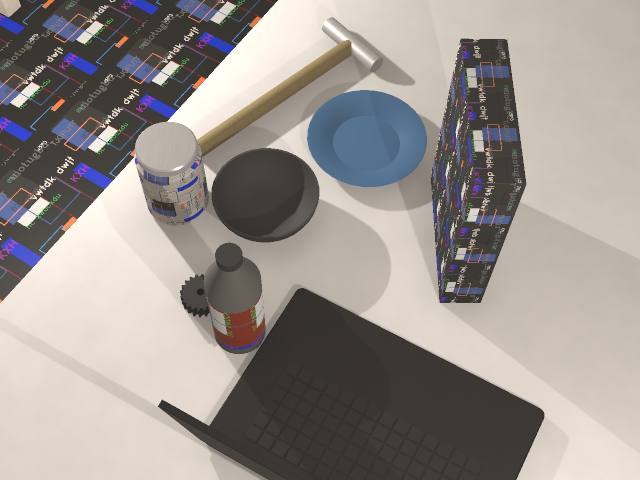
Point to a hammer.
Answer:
(295, 83)

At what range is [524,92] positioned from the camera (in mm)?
1368

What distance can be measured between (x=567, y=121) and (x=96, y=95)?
1.42 m

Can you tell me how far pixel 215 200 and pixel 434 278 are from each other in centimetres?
31.2

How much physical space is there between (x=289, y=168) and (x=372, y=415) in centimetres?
36.9

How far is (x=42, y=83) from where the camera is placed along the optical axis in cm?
238.8

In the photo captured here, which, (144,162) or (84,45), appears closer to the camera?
(144,162)

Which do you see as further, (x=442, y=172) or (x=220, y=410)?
(x=442, y=172)

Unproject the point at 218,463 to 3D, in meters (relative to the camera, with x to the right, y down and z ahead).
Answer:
(-0.121, 0.267, 1.076)

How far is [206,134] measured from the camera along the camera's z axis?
1289 mm

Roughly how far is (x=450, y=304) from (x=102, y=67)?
5.070 ft

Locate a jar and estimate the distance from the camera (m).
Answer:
(171, 173), 1.132 m

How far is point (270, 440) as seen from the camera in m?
1.08

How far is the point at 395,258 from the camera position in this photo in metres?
1.22

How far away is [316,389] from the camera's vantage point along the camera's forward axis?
3.649 feet

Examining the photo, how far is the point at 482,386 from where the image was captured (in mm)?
1118

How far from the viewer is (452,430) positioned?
1.09 meters

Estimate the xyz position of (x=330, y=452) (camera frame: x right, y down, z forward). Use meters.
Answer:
(0.012, 0.253, 1.072)
